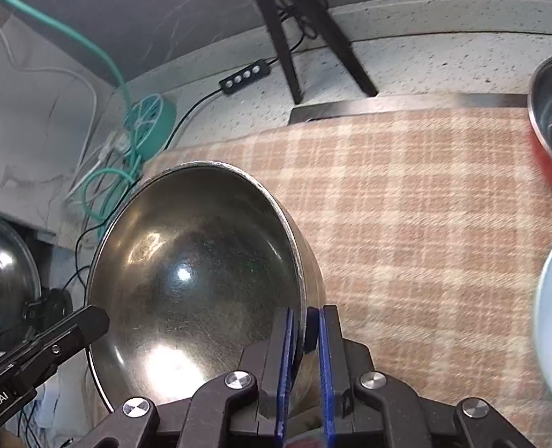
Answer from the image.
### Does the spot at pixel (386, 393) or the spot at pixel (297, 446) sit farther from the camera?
The spot at pixel (297, 446) is further away.

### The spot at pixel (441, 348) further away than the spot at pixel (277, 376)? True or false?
true

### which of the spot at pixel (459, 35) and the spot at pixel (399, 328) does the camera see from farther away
The spot at pixel (459, 35), I'd say.

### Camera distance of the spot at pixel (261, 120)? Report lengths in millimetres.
About 370 mm.

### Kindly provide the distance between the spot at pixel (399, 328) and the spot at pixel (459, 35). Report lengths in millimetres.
That's roughly 309 mm.

